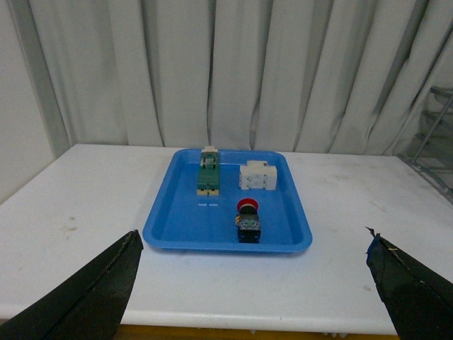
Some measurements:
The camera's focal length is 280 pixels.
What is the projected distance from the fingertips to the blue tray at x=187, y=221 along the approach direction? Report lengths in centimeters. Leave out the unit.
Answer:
31.6
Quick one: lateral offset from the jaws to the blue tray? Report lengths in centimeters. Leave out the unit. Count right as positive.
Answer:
-7.6
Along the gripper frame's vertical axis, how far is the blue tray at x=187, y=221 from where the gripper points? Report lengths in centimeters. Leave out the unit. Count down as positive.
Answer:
25.4
